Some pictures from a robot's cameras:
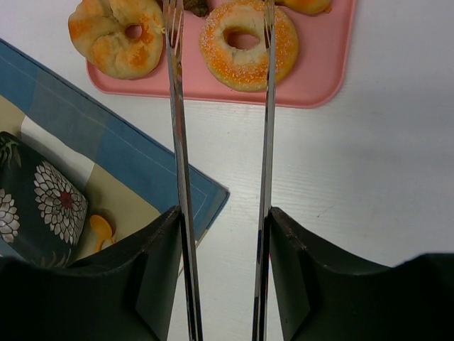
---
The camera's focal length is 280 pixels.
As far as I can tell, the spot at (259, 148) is 12.3 inches from the camera.
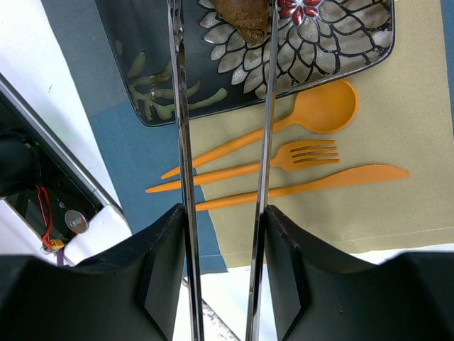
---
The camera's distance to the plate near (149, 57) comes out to 8.7 inches.
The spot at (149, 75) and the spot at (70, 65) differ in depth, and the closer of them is the spot at (149, 75).
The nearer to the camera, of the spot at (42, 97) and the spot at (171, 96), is the spot at (171, 96).
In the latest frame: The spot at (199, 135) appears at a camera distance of 9.5 inches.
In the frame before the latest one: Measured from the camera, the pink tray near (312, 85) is 10.9 inches away.
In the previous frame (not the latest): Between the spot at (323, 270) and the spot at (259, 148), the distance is 10.1 inches.
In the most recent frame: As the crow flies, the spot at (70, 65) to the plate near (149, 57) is 3.6 inches.
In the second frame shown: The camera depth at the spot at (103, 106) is 10.2 inches.
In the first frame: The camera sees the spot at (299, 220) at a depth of 12.4 inches.
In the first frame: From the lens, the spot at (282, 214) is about 4.9 inches away.
